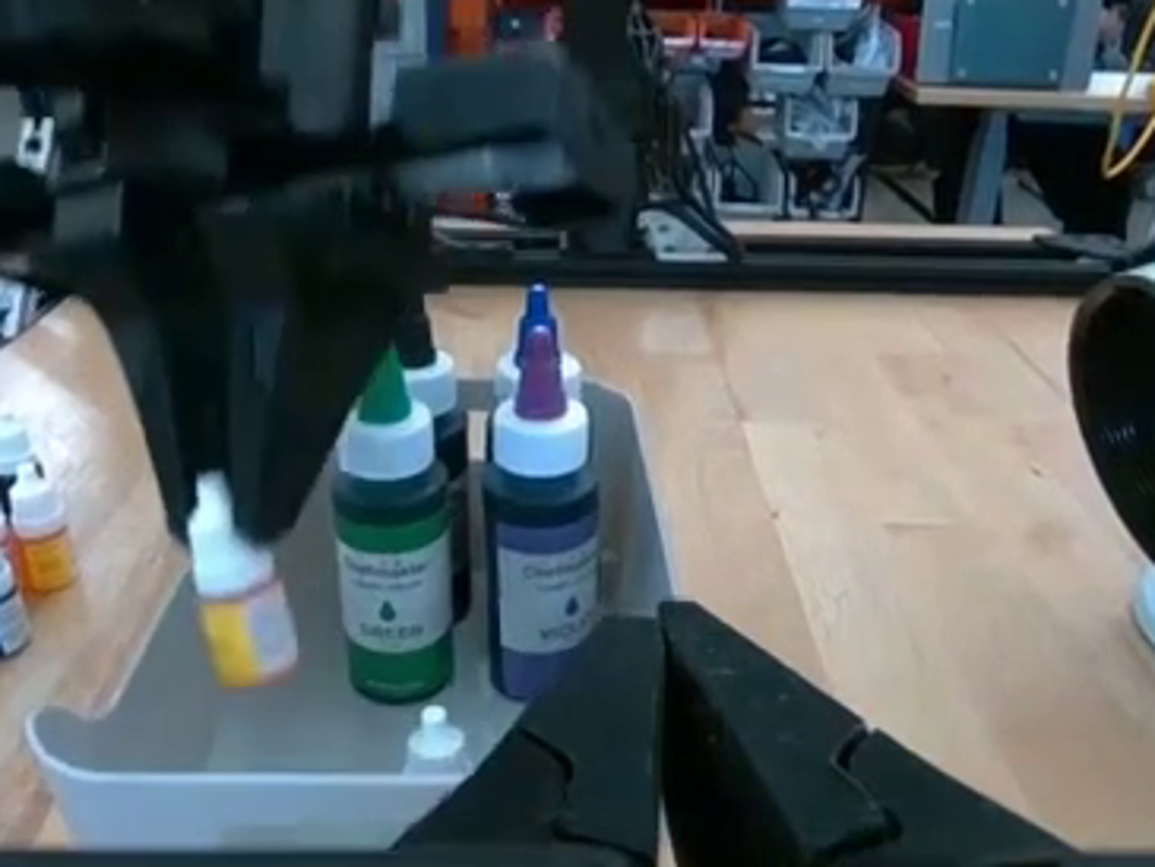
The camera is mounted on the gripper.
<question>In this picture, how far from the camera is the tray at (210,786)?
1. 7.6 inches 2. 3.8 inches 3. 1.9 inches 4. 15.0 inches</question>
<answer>1. 7.6 inches</answer>
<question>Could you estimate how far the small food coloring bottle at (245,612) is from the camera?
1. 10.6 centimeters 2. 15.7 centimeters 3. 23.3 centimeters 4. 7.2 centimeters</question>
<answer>3. 23.3 centimeters</answer>
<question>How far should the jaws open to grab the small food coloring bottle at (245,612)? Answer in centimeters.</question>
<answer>1.7 centimeters</answer>
